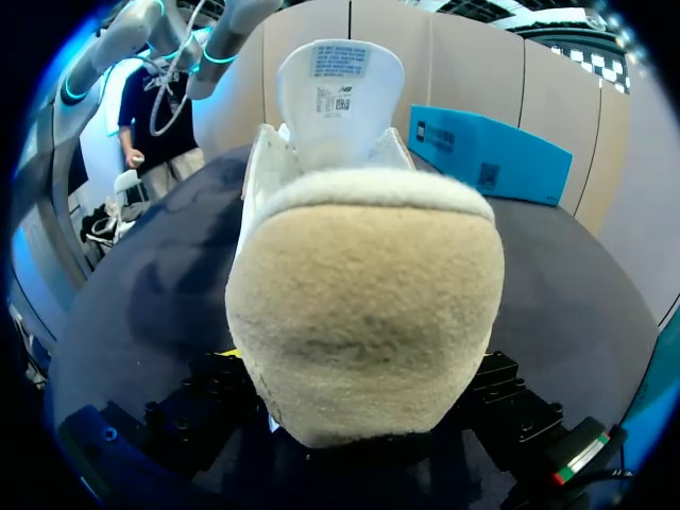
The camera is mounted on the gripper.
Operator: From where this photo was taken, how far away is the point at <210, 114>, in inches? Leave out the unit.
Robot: 54.0
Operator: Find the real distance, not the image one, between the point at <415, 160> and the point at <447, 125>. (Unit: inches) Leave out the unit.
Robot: 5.4
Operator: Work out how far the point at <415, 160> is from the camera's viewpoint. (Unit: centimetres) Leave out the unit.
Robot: 48.9
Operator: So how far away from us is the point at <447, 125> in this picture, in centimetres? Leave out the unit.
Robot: 36.0
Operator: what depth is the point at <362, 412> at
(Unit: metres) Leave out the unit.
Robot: 0.052
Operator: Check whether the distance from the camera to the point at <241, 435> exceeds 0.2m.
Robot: Nope
